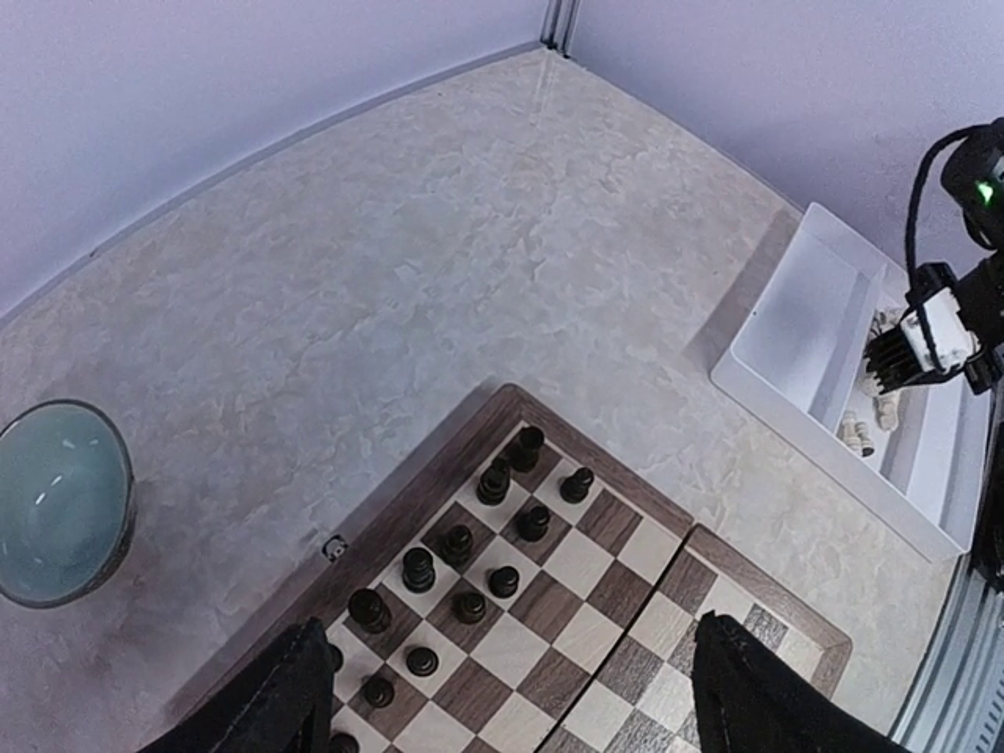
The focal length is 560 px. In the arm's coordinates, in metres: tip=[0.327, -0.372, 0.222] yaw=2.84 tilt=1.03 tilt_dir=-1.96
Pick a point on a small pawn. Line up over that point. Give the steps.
Small pawn: at (493, 485)
Where the gripper would land: (457, 677)
Error right in the image ≈ 0.017 m
Error up in the image ≈ 0.098 m
Image right, in the arm's axes = (cos(yaw), sin(yaw)) = (cos(2.84), sin(2.84)) = (-0.955, 0.297)
Image up, in the arm's axes = (-sin(yaw), cos(yaw)) = (-0.297, -0.955)
Move = error right × image right + error up × image up = 0.017 × (-0.955, 0.297) + 0.098 × (-0.297, -0.955) = (-0.045, -0.089) m
New position = tip + move = (0.327, -0.372) + (-0.045, -0.089) = (0.282, -0.461) m
Distance to move = √((-0.045)² + (-0.089)²) = 0.100 m
Lined up to begin with (within 0.02 m)? 0.100 ≥ 0.02, so no
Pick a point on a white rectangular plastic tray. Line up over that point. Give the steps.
White rectangular plastic tray: at (789, 367)
Where the gripper would land: (457, 677)
Error right in the image ≈ 0.265 m
Error up in the image ≈ 0.218 m
Image right, in the arm's axes = (cos(yaw), sin(yaw)) = (cos(2.84), sin(2.84)) = (-0.955, 0.297)
Image up, in the arm's axes = (-sin(yaw), cos(yaw)) = (-0.297, -0.955)
Move = error right × image right + error up × image up = 0.265 × (-0.955, 0.297) + 0.218 × (-0.297, -0.955) = (-0.318, -0.129) m
New position = tip + move = (0.327, -0.372) + (-0.318, -0.129) = (0.009, -0.501) m
Distance to move = √((-0.318)² + (-0.129)²) = 0.343 m
Lined up to begin with (within 0.02 m)? 0.343 ≥ 0.02, so no
